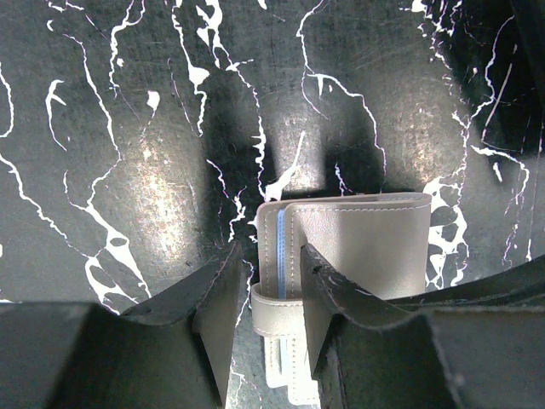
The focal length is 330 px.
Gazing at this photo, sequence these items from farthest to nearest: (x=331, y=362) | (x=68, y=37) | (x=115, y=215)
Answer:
1. (x=115, y=215)
2. (x=68, y=37)
3. (x=331, y=362)

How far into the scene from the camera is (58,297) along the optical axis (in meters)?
0.156

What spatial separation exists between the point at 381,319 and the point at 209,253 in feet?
0.346

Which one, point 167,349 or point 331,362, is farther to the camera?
point 331,362

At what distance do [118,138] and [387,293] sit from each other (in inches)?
5.55

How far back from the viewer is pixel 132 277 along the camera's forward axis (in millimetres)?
158

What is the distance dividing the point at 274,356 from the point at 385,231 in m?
0.087

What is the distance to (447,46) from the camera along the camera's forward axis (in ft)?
0.478

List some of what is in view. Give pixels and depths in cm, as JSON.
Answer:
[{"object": "card holder", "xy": [367, 247], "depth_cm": 15.3}]

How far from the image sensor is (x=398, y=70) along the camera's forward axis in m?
0.146

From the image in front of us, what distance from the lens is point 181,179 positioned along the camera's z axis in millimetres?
148

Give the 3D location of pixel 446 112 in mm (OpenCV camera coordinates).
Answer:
(81, -44, 154)

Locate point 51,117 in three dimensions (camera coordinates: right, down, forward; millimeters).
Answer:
(-91, -37, 134)

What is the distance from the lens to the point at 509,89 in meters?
0.155

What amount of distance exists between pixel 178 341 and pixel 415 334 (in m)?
0.042

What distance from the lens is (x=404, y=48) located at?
0.144m

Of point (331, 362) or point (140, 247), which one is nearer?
point (331, 362)

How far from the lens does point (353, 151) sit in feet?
0.505
